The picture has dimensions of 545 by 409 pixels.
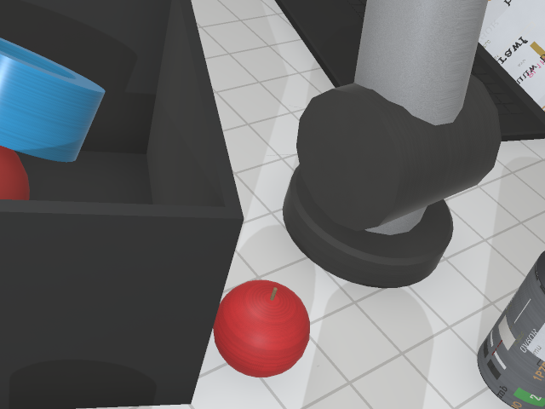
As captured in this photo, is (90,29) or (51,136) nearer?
(51,136)

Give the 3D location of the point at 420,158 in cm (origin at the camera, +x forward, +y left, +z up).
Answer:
(56.4, -10.5, 3.2)

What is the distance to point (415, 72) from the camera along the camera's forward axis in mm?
551

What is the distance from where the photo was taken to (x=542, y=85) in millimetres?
885

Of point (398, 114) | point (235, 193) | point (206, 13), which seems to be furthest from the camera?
point (206, 13)

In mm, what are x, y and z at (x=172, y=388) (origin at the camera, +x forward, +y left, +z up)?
(502, 64, -117)

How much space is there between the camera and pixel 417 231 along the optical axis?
0.648 metres

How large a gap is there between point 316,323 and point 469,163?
0.169 metres

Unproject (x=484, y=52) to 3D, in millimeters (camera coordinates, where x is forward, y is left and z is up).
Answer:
(953, -256, 183)

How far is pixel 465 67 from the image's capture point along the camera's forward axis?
56.2 centimetres

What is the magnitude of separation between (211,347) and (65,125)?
18.9 centimetres

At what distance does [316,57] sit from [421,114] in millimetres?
330

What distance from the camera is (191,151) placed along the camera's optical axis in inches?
19.79

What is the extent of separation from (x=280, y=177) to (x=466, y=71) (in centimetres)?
21.0

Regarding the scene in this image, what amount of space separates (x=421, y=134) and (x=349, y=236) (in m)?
0.106

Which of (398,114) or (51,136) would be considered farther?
(398,114)

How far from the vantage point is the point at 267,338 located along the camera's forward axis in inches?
19.99

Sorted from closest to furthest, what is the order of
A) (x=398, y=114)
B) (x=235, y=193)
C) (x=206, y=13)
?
(x=235, y=193) → (x=398, y=114) → (x=206, y=13)

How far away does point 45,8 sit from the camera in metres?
0.577

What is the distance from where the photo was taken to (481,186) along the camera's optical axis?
30.61 inches

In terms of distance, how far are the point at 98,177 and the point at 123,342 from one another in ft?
0.745

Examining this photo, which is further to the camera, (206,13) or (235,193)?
(206,13)

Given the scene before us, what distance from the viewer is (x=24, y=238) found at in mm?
387
